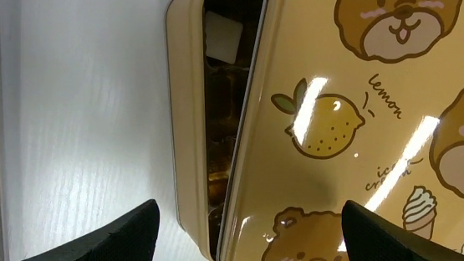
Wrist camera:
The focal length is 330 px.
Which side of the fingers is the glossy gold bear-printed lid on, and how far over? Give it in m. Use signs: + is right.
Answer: 0.060
